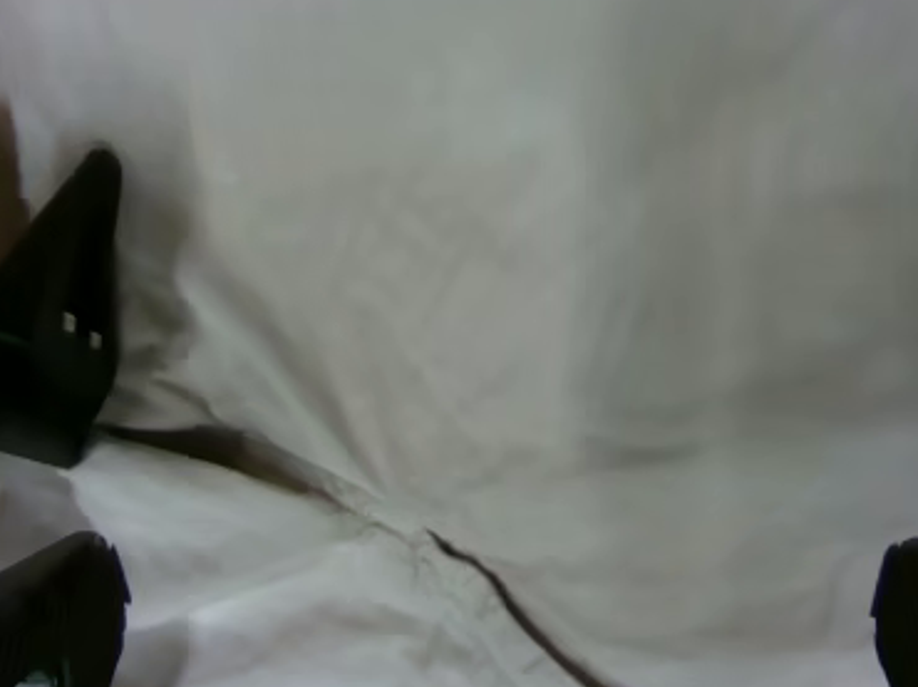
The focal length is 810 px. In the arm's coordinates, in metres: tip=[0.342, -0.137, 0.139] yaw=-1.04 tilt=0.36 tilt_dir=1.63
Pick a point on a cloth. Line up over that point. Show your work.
Cloth: pixel (656, 214)
Going straight down, the gripper lands at: (665, 275)
Error right in the image ≈ -0.003 m
Error up in the image ≈ 0.018 m
Image right, in the arm's axes = (cos(yaw), sin(yaw)) = (cos(-1.04), sin(-1.04)) = (0.506, -0.862)
Image up, in the arm's axes = (-sin(yaw), cos(yaw)) = (0.862, 0.506)
Move = error right × image right + error up × image up = -0.003 × (0.506, -0.862) + 0.018 × (0.862, 0.506) = (0.014, 0.012) m
New position = tip + move = (0.342, -0.137) + (0.014, 0.012) = (0.356, -0.125) m
Distance to move = √(0.014² + 0.012²) = 0.018 m
Lined up before moving (within 0.02 m)? 0.018 < 0.02, so yes
